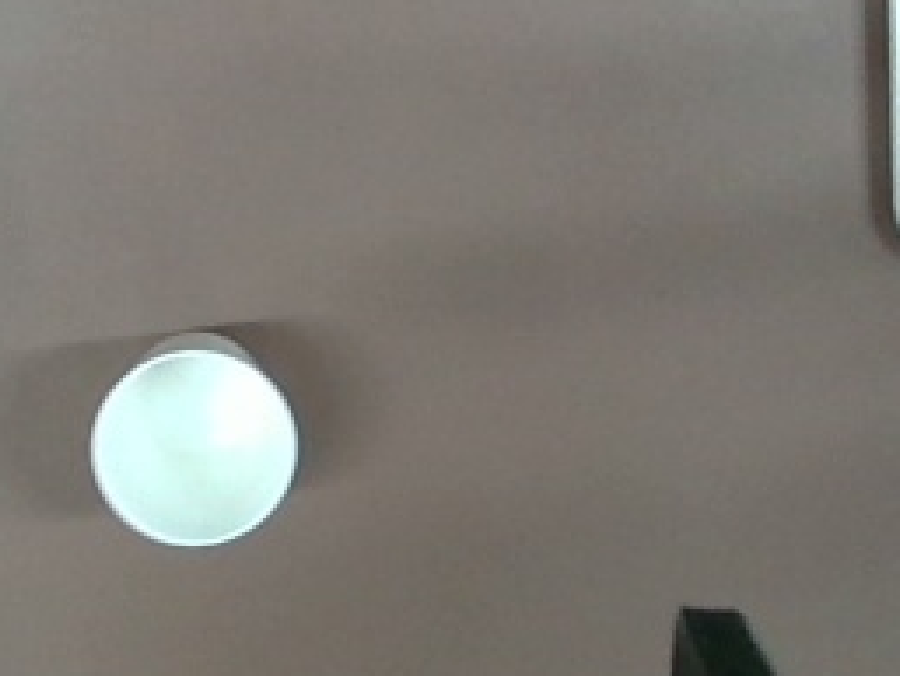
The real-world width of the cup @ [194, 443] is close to 80 mm.
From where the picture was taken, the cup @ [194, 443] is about 539 mm away.
